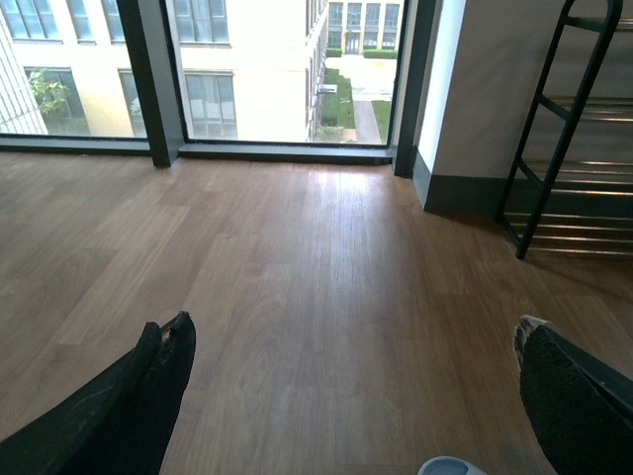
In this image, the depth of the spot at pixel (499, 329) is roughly 73.1 centimeters.
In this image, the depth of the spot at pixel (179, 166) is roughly 144.1 centimeters.
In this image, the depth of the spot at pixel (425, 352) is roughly 68.8 centimeters.
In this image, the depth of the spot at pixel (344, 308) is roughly 77.8 centimeters.
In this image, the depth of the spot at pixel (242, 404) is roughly 60.7 centimeters.
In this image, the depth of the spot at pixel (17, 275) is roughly 87.0 centimeters.
